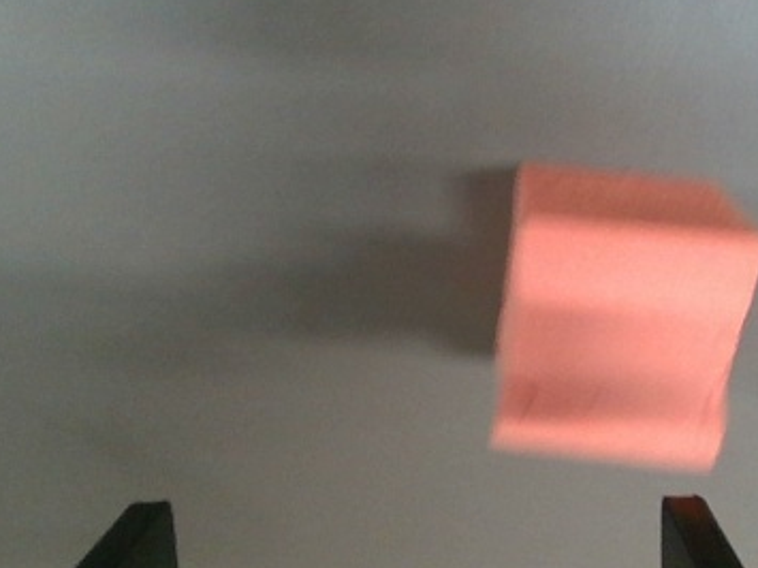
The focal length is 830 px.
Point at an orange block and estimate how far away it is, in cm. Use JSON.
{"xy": [633, 270], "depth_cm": 20.2}
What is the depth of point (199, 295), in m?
0.271
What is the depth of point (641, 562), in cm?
29.1
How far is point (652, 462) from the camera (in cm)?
28.1
